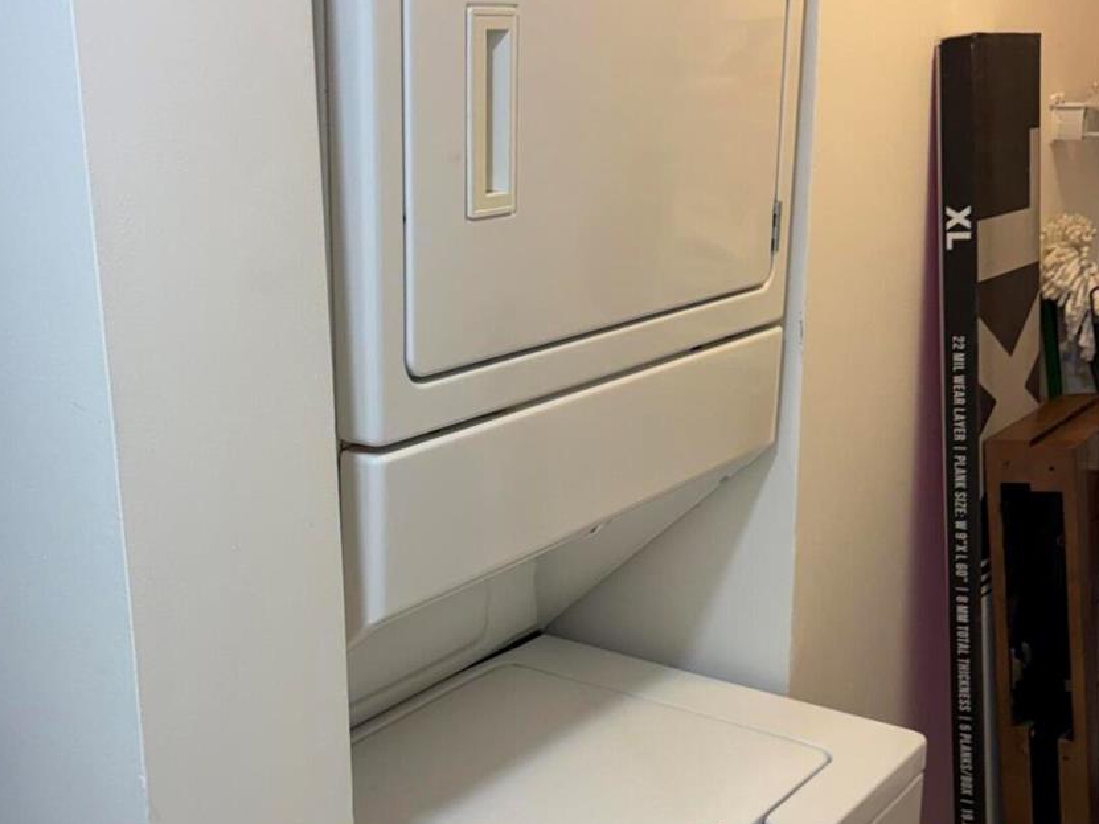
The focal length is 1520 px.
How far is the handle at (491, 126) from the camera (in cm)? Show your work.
Opposite edges: (492, 7), (491, 218)
True span ≈ 14.8 cm
Span in the image = sqrt((492 - 491)^2 + (218 - 7)^2) = 211 px
Depth = focal length * true span / span in the image = 1520 * 14.8 / 211 = 106.6 cm
